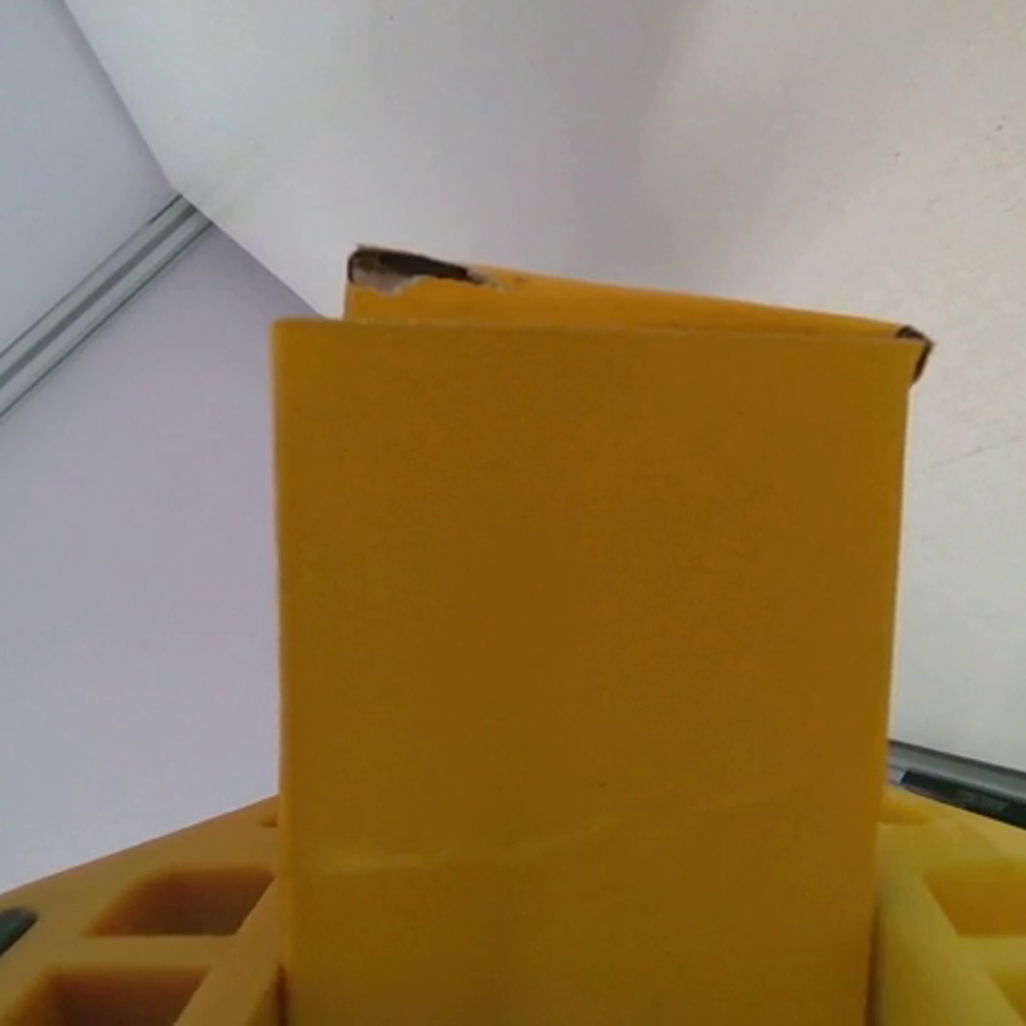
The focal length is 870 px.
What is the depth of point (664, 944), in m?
0.062
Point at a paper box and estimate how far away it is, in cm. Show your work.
Location: (584, 671)
Opposite edges: (281, 637), (891, 637)
Apparent size = 891 − 281 = 610 px
Physical size ≈ 4.2 cm
Depth = focal length × physical size / apparent size = 870 × 4.2 / 610 = 6.0 cm
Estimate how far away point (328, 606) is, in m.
0.057
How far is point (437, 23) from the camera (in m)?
0.268
